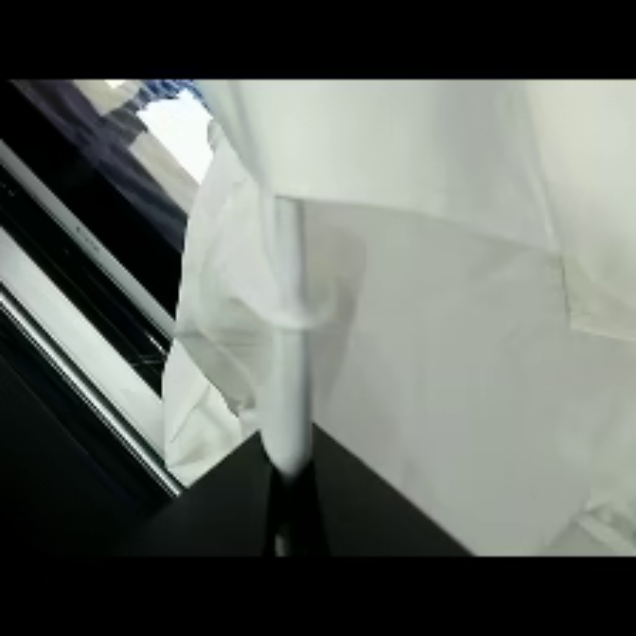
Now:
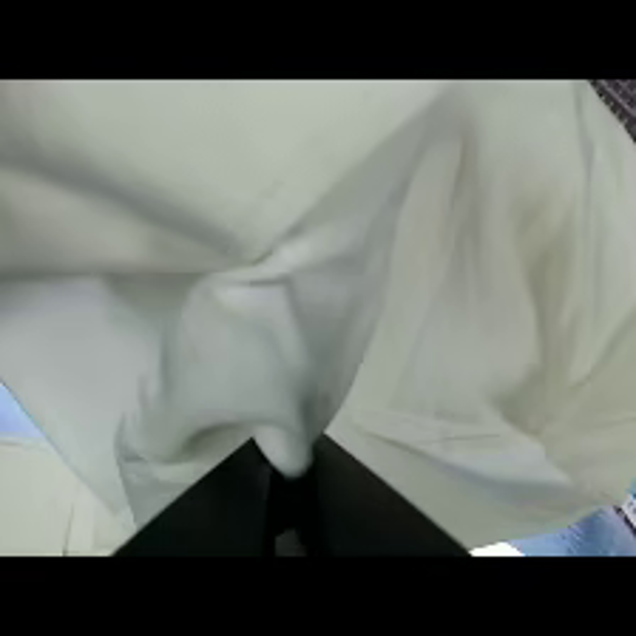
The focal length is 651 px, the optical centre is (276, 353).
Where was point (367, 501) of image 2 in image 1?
on the gripper
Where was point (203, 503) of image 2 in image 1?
on the gripper
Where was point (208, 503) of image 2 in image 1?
on the gripper
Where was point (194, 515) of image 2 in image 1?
on the gripper
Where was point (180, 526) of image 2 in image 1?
on the gripper
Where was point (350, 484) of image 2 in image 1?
on the gripper
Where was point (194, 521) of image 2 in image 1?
on the gripper
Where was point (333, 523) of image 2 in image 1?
on the gripper
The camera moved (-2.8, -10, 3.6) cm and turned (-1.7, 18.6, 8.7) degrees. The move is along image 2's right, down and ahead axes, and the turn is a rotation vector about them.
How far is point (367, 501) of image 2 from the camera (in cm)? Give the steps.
In image 1: it moves with the camera, so can't triangulate
Estimated depth ≈ 11.6 cm
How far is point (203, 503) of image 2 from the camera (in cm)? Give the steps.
In image 1: it moves with the camera, so can't triangulate
Estimated depth ≈ 12.3 cm
